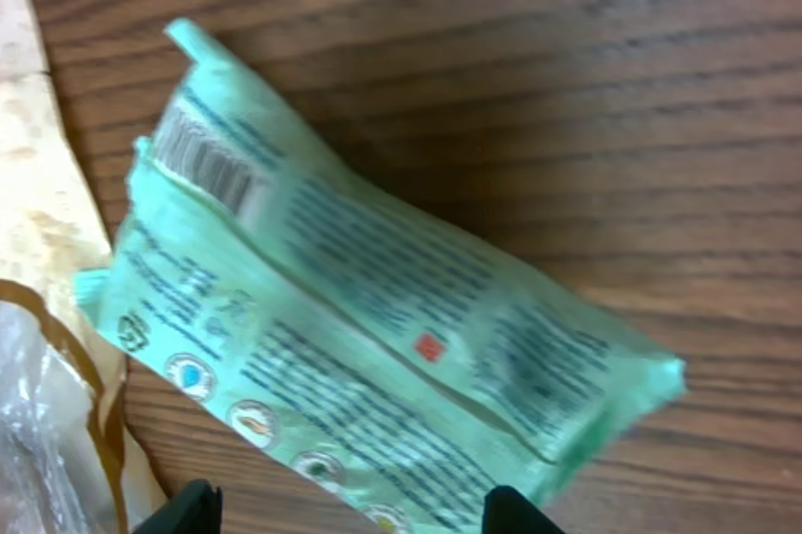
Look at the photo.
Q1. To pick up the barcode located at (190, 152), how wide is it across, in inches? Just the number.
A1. 0.4

